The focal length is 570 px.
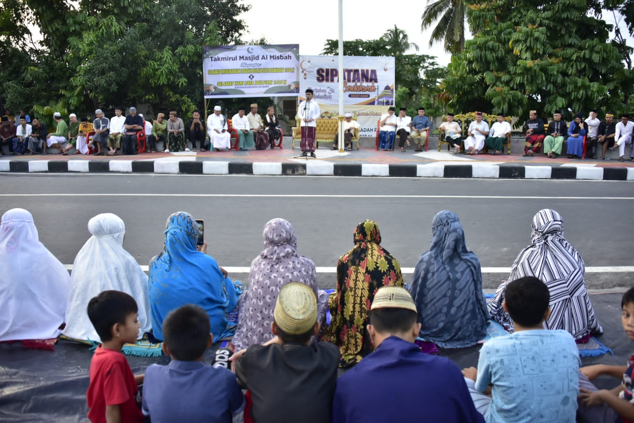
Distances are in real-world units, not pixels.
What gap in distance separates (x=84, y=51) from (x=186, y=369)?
54.7 ft

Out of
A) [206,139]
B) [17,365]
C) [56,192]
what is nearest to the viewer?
[17,365]

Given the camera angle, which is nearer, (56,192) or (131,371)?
(131,371)

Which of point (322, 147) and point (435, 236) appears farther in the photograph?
point (322, 147)

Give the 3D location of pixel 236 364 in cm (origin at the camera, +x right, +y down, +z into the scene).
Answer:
(-36, 68, 252)

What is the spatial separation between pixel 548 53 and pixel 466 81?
2.41 metres

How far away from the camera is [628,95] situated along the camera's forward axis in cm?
1748

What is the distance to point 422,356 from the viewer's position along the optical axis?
7.32ft

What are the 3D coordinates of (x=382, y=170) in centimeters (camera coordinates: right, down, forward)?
(140, -87, 1230)

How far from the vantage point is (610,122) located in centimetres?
1433

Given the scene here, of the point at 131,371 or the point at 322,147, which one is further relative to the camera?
the point at 322,147

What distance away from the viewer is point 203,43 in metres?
18.6

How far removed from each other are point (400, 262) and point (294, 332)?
3.48m

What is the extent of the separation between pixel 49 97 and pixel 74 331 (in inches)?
662

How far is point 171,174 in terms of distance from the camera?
1220 cm

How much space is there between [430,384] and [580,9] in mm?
17492

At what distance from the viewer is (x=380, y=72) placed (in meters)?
18.0

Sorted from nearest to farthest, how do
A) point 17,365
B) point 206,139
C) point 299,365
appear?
point 299,365, point 17,365, point 206,139

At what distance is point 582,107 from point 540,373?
16.3m

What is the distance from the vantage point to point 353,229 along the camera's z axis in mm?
6977

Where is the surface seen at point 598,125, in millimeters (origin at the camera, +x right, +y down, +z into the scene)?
(7112, -2159, 14445)

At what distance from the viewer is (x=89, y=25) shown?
1794cm

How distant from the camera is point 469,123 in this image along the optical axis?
16.4 metres
